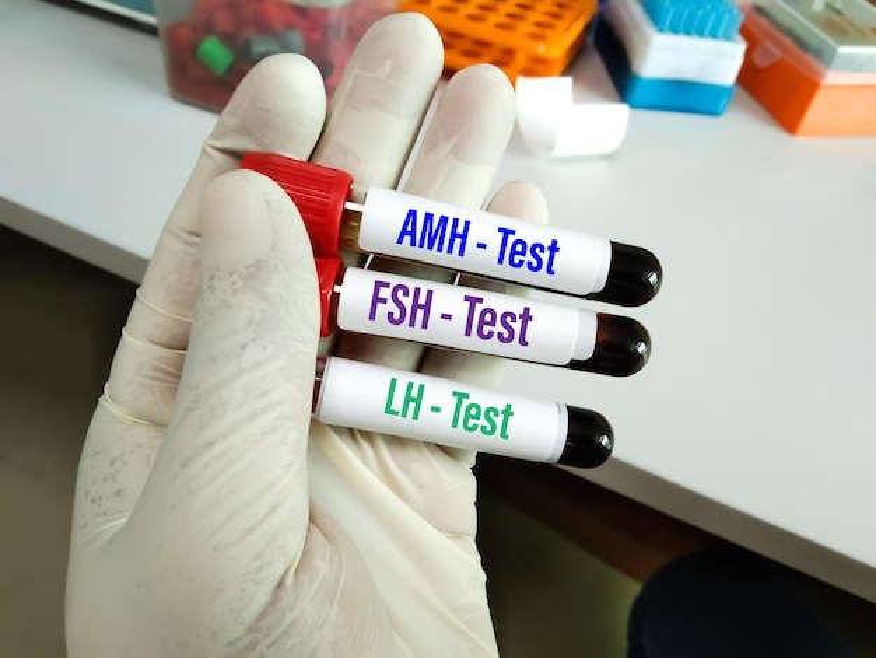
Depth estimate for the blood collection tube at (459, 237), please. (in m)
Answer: Roughly 0.199 m.
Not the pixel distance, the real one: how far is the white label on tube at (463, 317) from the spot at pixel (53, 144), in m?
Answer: Roughly 0.124 m.
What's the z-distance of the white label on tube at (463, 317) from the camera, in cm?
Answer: Roughly 19.9 cm.
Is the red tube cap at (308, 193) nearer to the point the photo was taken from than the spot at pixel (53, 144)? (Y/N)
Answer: Y.
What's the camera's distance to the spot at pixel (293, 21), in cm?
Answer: Roughly 26.5 cm.
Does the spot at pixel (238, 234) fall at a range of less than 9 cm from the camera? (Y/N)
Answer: N.
